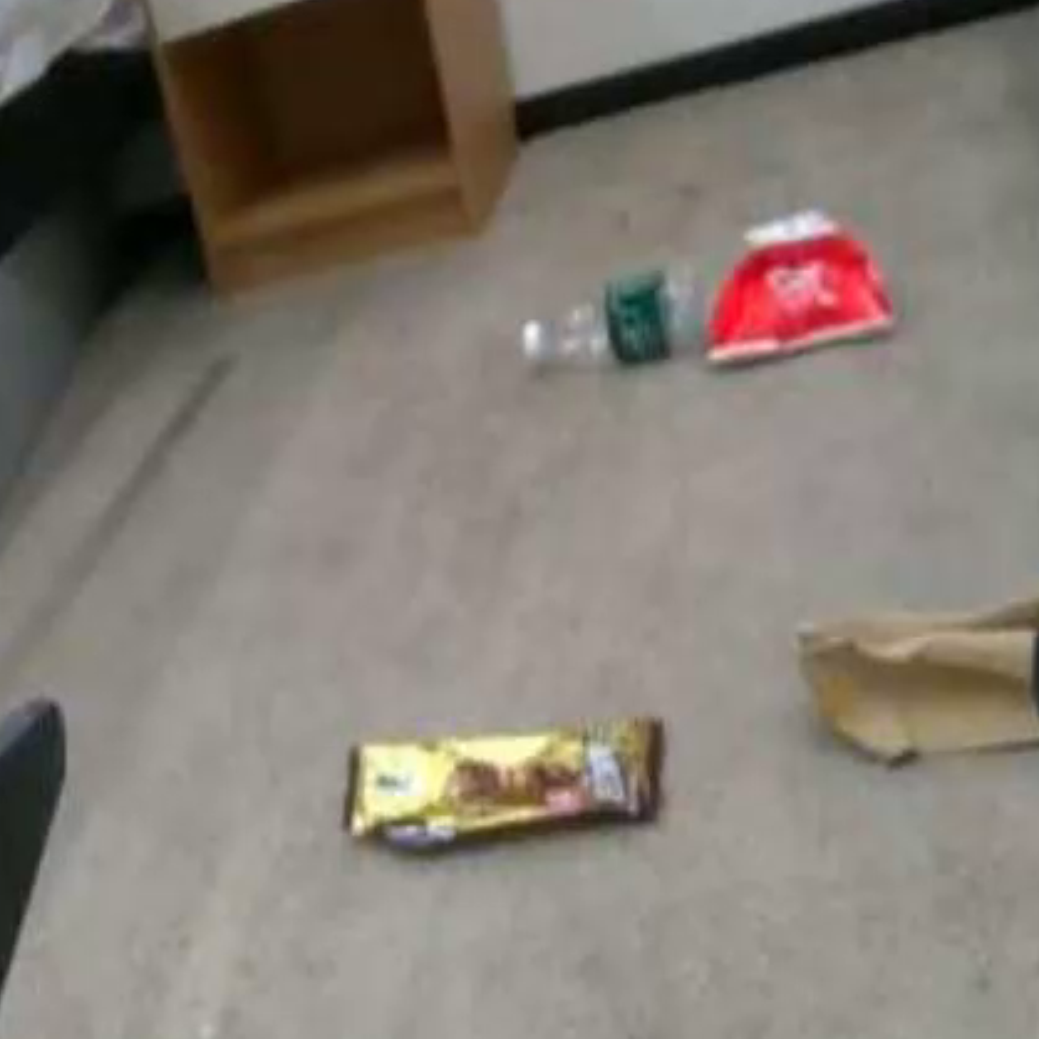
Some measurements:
Work out how long the gold wrapper is. Roughly is fine.
0.20m
will need to grip the gold wrapper, how wide is it
Roughly is fine.
0.06m
Please report the distance between the lens and the bottle located at x=650, y=313. Roughly is fine.
1.17m
Give the 3D distance separating the bottle located at x=650, y=313 and the gold wrapper located at x=420, y=792. Roughly is fine.
0.52m
How far off is the gold wrapper from whoever took this picture? Roughly is fine.
0.79m
